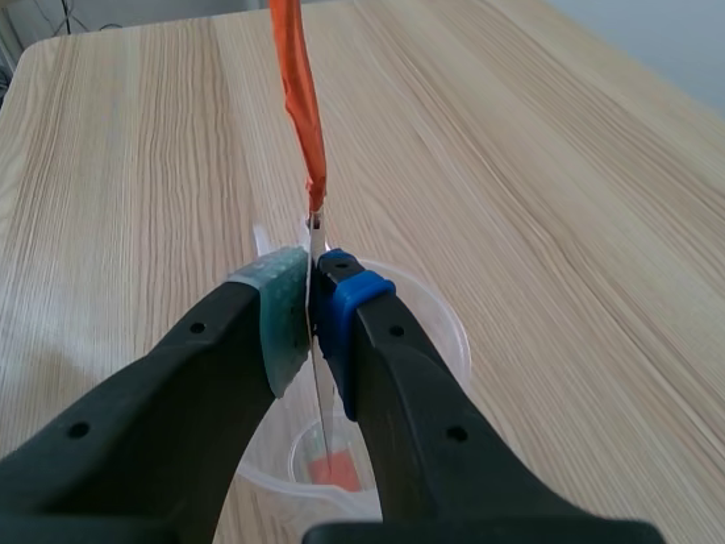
- Identify whichever of pixel column 638, row 481 and pixel column 105, row 407 lies farther from the camera. Tell me briefly.
- The farther one is pixel column 638, row 481.
- What's the range from the camera to pixel column 508, row 279? Tell me briefly.
- The camera is 31.8 centimeters from pixel column 508, row 279.
- What's the depth to pixel column 623, row 407? Tell me briefly.
- Estimated at 25.8 centimeters.
- Tell me the distance between the camera and pixel column 154, row 424. Tell me briefly.
- Estimated at 7.1 centimeters.
- please estimate depth for pixel column 346, row 385
Tell me briefly.
- 10.7 centimeters or so.
- In the actual world, pixel column 623, row 407 is how far from pixel column 638, row 481? Tell me briefly.
- My estimate is 3.7 centimeters.
